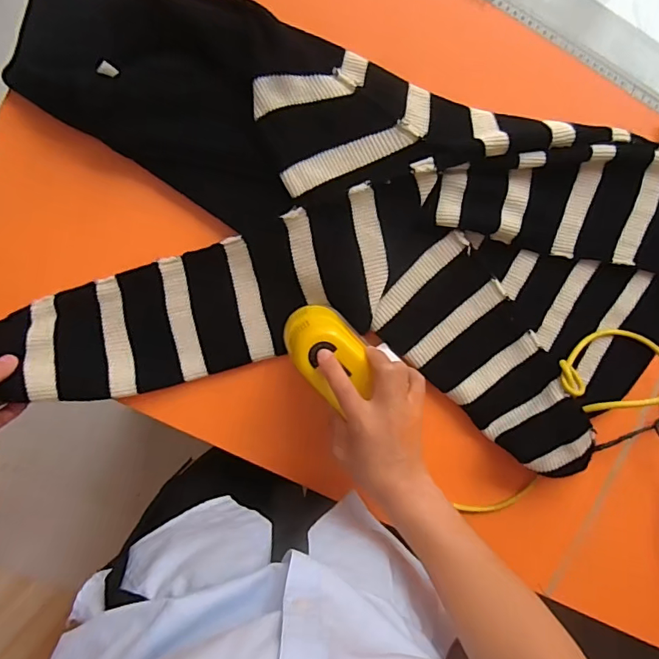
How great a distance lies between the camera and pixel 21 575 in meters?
1.252

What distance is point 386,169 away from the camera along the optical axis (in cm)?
48.5

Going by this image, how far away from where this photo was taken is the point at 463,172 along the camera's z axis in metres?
0.495

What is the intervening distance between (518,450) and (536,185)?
0.300m

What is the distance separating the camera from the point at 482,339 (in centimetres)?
52.6

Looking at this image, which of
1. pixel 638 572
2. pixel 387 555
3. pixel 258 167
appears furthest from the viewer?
pixel 638 572

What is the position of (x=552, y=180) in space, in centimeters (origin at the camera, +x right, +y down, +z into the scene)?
(25.2, -16.8, 49.8)

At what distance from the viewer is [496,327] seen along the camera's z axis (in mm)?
522

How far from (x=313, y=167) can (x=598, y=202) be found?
324mm

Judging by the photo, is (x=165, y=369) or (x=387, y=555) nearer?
(x=387, y=555)

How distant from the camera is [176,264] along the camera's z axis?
53.9cm

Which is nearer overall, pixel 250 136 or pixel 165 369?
pixel 250 136

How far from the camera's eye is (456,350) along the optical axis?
530mm

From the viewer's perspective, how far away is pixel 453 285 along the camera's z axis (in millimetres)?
519

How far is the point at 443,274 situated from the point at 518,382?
0.520 feet

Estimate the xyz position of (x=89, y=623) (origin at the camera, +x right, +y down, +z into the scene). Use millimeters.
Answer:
(-184, 230, 406)

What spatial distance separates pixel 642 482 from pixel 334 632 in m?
0.495

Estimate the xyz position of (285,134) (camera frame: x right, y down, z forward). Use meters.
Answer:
(-0.041, -0.201, 0.494)

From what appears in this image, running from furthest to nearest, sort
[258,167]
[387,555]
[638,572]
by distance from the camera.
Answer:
[638,572]
[258,167]
[387,555]

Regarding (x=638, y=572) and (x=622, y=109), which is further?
(x=638, y=572)

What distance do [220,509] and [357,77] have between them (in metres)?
0.469

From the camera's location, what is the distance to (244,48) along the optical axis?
47.4 cm

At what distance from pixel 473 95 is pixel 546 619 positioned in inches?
21.43
